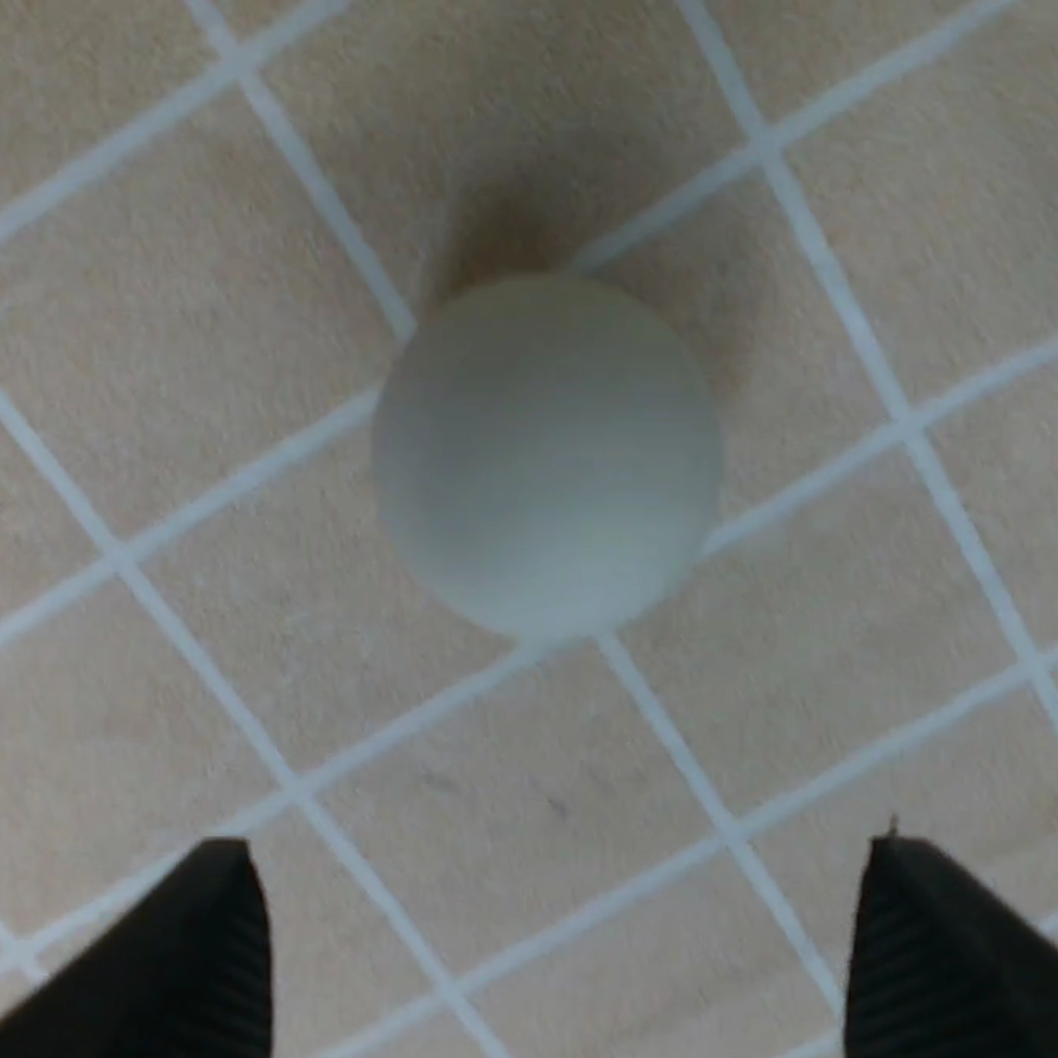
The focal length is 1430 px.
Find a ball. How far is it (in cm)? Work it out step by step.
Pixel: (548, 422)
Endpoints: (524, 278), (571, 639)
Span in the image = √((571 − 524)² + (639 − 278)²) = 364 px
Real span ≈ 3.9 cm
Depth = focal length × real span / span in the image = 1430 × 3.9 / 364 = 15.3 cm
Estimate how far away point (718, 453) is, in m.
0.16
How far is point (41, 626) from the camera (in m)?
0.19
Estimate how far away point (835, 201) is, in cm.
17.3
